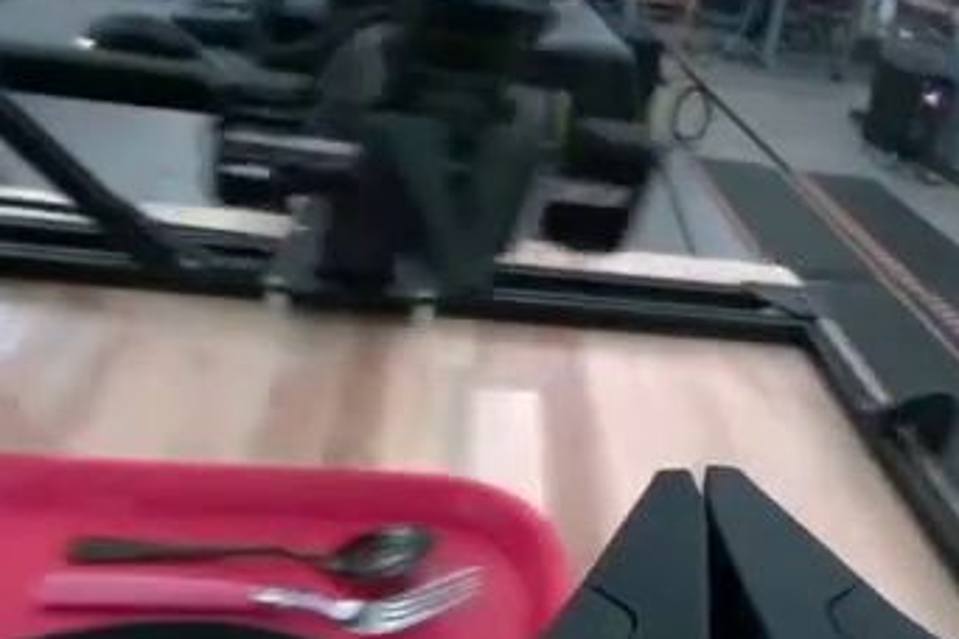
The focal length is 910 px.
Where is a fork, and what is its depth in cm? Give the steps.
Location: (74, 589)
Opposite edges: (40, 603), (464, 600)
Size in the image = √((464 - 40)² + (603 - 600)²) = 424 px
Real size ≈ 18.5 cm
Depth = focal length × real size / size in the image = 910 × 18.5 / 424 = 39.7 cm
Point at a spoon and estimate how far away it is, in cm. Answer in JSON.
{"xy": [379, 553], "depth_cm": 44.0}
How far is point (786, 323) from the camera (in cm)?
75.0
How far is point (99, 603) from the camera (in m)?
0.40
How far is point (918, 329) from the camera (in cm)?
300.4
